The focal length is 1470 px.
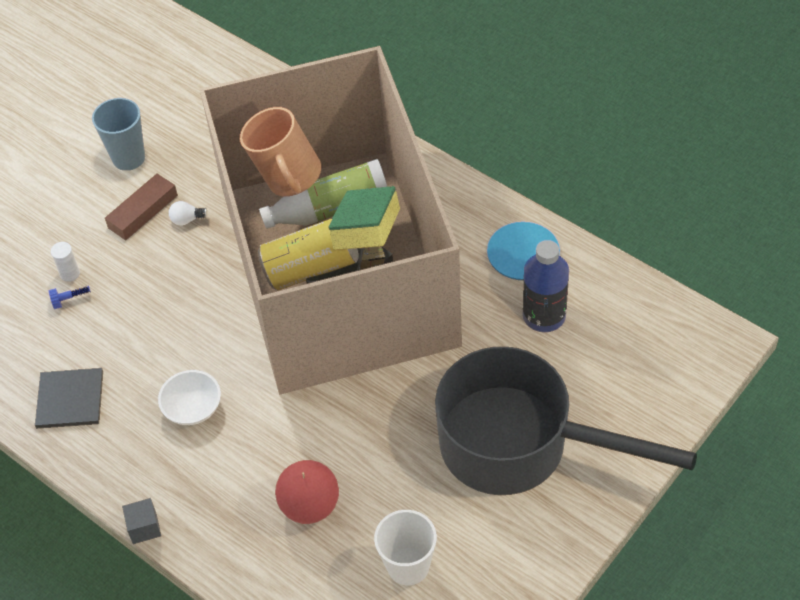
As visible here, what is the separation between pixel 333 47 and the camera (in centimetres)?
342.8

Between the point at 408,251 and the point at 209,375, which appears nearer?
the point at 209,375

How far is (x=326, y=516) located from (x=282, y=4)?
1.94 m

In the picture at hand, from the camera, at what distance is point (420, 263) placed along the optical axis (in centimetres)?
185.2

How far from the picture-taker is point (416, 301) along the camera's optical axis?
1914 mm

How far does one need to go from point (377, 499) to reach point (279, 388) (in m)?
0.21

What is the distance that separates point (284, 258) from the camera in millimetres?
1947

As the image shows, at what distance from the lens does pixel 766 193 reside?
3.11 metres

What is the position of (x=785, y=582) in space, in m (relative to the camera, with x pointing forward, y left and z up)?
(2.589, -0.679, -0.498)

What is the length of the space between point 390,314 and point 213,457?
302 mm

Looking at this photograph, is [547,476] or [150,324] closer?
[547,476]

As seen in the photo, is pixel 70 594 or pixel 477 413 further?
pixel 70 594

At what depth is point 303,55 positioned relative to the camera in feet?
11.21

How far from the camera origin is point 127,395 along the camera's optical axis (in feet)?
6.59

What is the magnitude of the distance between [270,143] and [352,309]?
0.32 metres

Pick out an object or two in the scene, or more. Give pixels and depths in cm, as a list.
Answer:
- can (302,256): 194.4 cm
- tile (69,398): 200.0 cm

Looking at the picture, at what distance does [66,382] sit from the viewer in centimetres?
201.5

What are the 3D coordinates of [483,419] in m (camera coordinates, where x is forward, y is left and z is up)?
(1.953, -0.111, -0.159)
